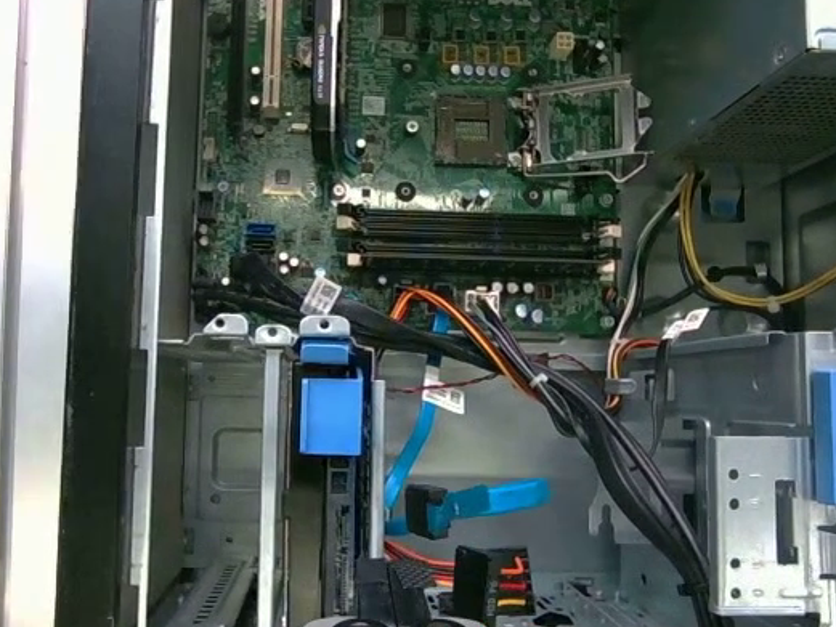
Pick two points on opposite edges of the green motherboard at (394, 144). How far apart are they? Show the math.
Actual size ≈ 23.8 cm
Edges: (202, 144), (612, 144)
Size in the image = 612 - 202 = 410 px
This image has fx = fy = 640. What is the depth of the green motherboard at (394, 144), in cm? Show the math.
Distance = focal length · actual size / size in the image = 640 · 23.8 / 410 = 37.2 cm
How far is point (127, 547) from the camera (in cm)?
20.3
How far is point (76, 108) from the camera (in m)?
0.388
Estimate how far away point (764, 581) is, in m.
0.215
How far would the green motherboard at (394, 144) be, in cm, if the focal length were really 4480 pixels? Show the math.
Distance = focal length · actual size / size in the image = 4480 · 23.8 / 410 = 260.1 cm
